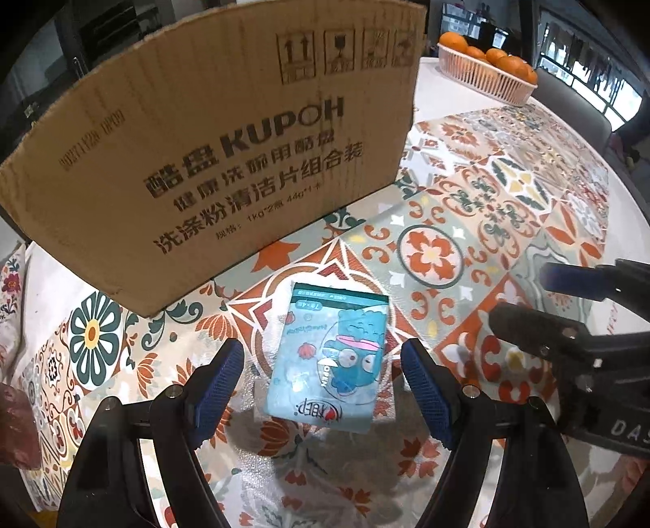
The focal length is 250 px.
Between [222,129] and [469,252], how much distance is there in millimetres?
177

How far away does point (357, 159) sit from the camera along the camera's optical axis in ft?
0.49

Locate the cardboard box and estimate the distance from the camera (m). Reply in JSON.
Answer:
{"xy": [211, 154], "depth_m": 0.093}

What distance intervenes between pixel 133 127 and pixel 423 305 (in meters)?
0.18

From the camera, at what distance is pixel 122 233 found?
91 millimetres

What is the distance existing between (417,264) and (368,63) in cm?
12.9

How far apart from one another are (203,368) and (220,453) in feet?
0.24

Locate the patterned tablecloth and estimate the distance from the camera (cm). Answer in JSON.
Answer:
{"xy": [479, 203], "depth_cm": 18.7}

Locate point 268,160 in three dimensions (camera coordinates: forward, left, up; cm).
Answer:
(11.4, 2.7, 5.8)

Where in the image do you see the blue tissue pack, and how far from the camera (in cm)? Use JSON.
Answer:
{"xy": [329, 362], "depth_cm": 11.0}

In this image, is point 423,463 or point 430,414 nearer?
point 430,414

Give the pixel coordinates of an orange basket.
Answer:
(486,77)

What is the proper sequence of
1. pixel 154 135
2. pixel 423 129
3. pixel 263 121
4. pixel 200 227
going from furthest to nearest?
pixel 423 129
pixel 200 227
pixel 263 121
pixel 154 135

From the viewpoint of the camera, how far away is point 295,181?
0.14m

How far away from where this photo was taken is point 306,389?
0.344 feet

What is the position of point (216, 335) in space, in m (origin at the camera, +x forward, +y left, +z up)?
(0.147, 0.068, -0.038)

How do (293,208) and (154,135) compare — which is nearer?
(154,135)

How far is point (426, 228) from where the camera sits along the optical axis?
0.575 ft

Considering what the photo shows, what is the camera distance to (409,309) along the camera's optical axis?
0.486 feet

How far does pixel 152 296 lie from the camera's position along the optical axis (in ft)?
0.45

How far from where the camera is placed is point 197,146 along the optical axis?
85mm
